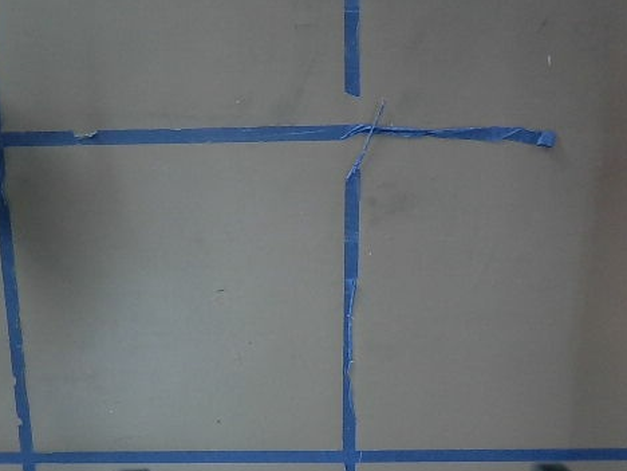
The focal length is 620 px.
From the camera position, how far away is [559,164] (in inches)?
16.73

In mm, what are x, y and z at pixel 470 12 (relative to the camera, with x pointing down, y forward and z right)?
(-143, 408, 101)

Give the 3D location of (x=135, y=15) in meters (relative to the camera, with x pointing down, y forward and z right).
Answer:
(-0.143, 0.406, -0.116)

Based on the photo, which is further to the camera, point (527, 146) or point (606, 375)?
point (606, 375)

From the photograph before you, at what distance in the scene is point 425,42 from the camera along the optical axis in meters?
0.411

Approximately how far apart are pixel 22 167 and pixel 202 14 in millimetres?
161

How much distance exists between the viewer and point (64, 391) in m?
0.448

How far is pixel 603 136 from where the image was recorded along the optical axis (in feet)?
1.386

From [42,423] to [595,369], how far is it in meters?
0.406

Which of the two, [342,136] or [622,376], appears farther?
[622,376]

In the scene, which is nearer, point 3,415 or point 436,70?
point 436,70

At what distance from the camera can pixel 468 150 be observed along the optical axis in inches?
16.65

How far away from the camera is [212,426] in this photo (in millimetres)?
454

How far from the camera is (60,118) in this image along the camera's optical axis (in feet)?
1.367

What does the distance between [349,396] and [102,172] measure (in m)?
0.236

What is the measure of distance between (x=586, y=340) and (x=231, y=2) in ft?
1.101

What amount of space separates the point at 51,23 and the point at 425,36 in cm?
24.4

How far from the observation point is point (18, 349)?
0.442m

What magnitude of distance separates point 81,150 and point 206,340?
0.517 ft

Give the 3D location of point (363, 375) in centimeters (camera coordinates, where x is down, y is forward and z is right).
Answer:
(10.1, 44.8, 3.6)

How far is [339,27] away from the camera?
40.9 cm
